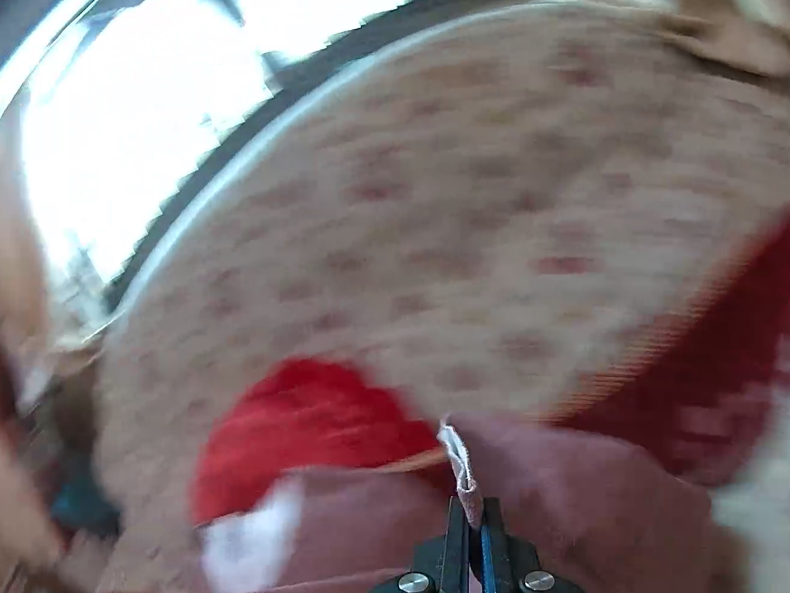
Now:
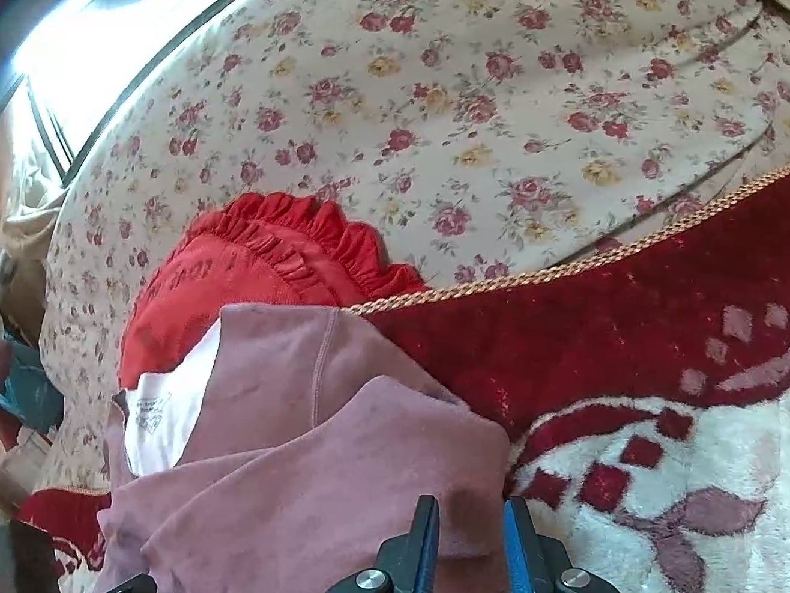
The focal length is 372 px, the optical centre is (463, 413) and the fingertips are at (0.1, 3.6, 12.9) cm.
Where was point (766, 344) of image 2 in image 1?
[725, 432]
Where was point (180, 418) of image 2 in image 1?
[260, 554]
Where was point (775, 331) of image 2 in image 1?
[733, 419]
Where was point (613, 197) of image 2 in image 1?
[589, 334]
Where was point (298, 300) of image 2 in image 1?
[350, 454]
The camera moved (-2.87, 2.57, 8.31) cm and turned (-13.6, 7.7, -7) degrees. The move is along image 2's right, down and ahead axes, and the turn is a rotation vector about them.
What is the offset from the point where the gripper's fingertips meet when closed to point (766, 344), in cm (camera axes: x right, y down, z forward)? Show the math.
Match in image 1: (725, 432)
Lens distortion: too large to triangulate
Depth by eye ≈ 18.6 cm
Right of the camera ≈ 20.5 cm
Down from the camera ≈ -4.6 cm
Offset = (right, down, depth) - fingertips = (20.5, -4.6, 18.6) - (0.1, 3.6, 12.9) = (20.4, -8.2, 5.7) cm
Between the fingers? no
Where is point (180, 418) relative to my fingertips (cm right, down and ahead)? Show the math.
Match in image 1: (260, 554)
Lens distortion: too large to triangulate
Depth by eye ≈ 20.4 cm
Right of the camera ≈ -19.7 cm
Down from the camera ≈ 0.4 cm
Offset = (right, down, depth) - fingertips = (-19.7, 0.4, 20.4) - (0.1, 3.6, 12.9) = (-19.8, -3.2, 7.5) cm
Between the fingers? no
